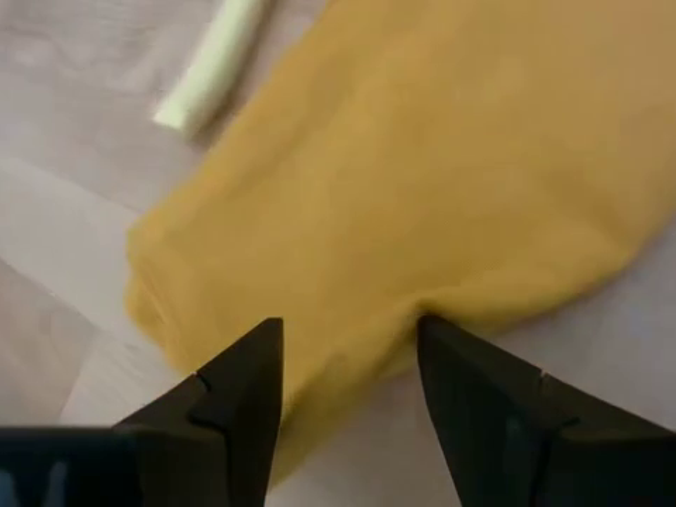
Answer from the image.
[request] In terms of distance to the camera, which is greater: pixel (x=40, y=183) or the yellow napkin at (x=331, y=304)?
[reply] Pixel (x=40, y=183)
[request] Is pixel (x=254, y=362) out past 50 mm from the camera? (Y/N)
[reply] Y
[request] Find the distance between pixel (x=100, y=310) and the camera.
[reply] 174 mm
